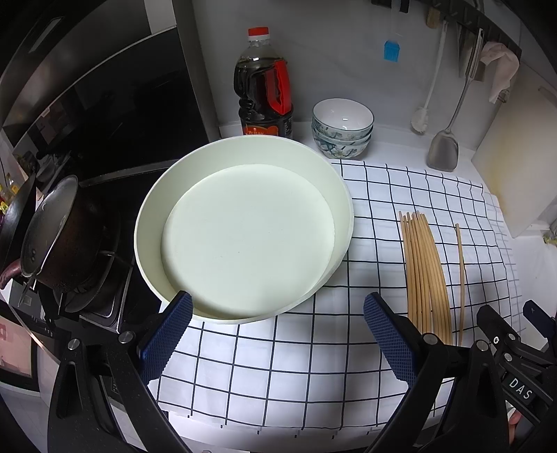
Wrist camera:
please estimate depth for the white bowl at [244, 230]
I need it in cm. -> Around 30.0 centimeters.
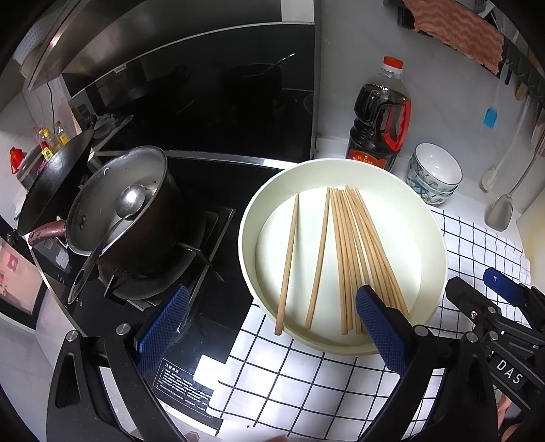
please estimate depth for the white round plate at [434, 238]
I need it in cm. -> Around 24.2 centimeters.
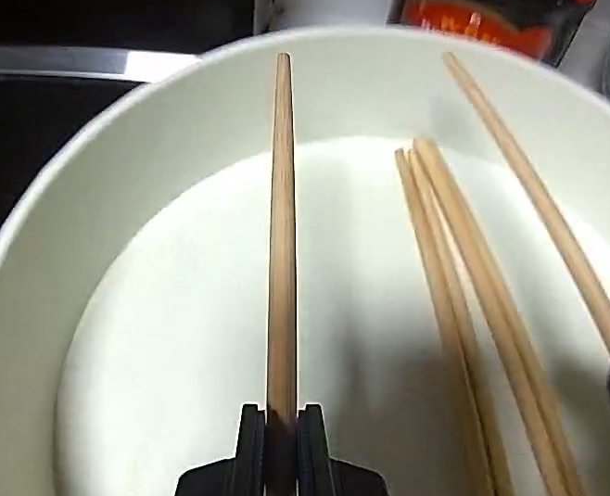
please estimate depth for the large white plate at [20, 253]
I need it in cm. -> Around 15.7 centimeters.
